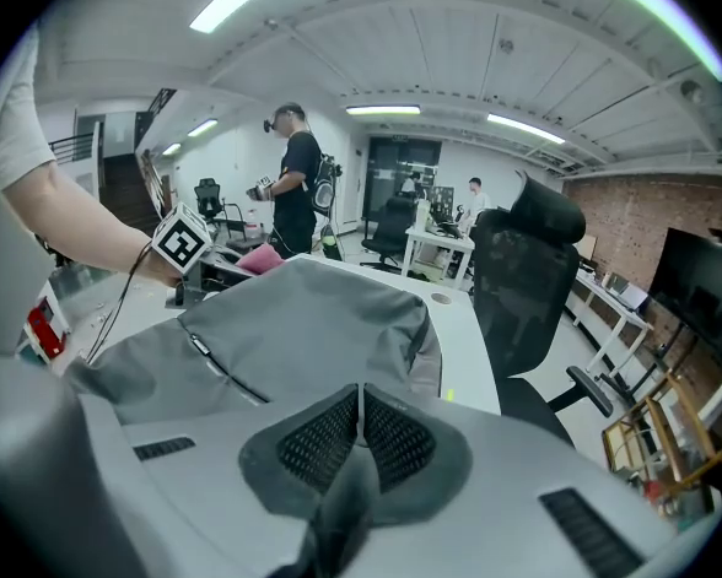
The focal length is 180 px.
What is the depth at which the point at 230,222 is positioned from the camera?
9.180 ft

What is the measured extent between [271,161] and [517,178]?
16.737ft

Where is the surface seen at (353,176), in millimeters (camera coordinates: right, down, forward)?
(-192, -2706, 4065)

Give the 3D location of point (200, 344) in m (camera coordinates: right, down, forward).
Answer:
(-0.181, 0.061, 0.165)

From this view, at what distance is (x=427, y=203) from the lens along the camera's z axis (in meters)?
1.43

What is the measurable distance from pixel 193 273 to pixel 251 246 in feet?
9.91

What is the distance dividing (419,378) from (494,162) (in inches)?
202.45

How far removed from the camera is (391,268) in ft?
8.17

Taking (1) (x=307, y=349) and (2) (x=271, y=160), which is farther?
(2) (x=271, y=160)

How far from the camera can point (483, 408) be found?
203mm

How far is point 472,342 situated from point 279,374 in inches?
13.48

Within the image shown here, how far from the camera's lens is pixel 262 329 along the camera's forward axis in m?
0.22

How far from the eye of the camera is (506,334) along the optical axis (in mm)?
484

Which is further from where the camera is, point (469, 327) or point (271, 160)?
point (271, 160)

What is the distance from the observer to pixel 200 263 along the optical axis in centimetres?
22.4

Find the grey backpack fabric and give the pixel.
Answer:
[289,334]

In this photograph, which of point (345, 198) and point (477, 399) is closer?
point (477, 399)

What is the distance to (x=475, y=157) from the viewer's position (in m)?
3.33
